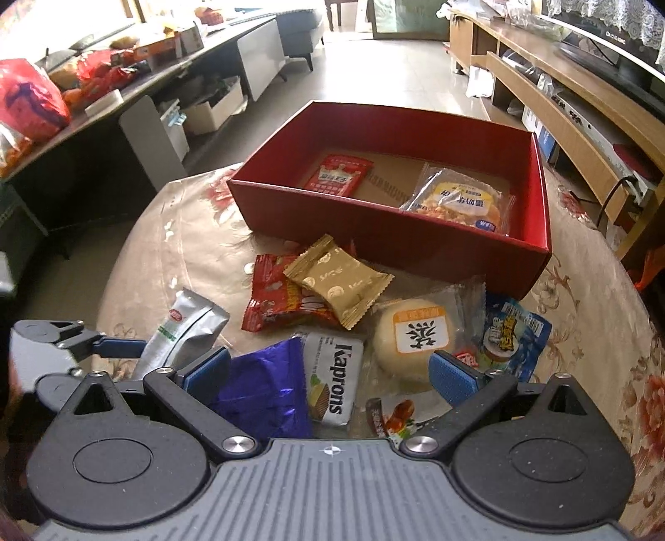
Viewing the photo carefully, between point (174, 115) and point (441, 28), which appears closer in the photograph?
point (174, 115)

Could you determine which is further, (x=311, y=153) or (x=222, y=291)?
(x=311, y=153)

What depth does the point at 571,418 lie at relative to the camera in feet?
0.174

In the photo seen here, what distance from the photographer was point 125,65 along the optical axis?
0.646m

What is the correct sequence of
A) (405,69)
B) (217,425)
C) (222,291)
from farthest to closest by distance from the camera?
(405,69) → (222,291) → (217,425)

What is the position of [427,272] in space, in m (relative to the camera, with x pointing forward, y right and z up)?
(0.244, 0.077, 0.008)

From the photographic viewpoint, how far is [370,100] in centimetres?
113.2

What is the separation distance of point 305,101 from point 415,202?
1190mm

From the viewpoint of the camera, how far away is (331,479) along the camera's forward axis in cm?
4.7

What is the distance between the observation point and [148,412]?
73 millimetres

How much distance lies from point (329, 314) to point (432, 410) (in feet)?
0.334

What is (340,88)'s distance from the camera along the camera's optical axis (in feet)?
4.093

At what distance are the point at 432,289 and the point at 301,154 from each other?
234 millimetres

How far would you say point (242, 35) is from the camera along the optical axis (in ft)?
2.679

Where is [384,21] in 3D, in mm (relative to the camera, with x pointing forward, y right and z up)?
(1846, 419, 2140)

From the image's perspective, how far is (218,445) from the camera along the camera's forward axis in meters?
0.055

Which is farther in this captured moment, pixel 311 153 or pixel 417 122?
pixel 311 153

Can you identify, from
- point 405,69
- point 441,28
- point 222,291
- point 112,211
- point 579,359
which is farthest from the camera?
point 441,28

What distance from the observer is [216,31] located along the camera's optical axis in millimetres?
1072

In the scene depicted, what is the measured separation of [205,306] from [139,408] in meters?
0.172

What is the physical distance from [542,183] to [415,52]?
206.9 cm

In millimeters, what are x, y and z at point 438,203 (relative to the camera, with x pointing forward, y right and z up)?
(262, 95, 71)

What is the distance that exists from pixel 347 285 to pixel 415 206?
104 mm
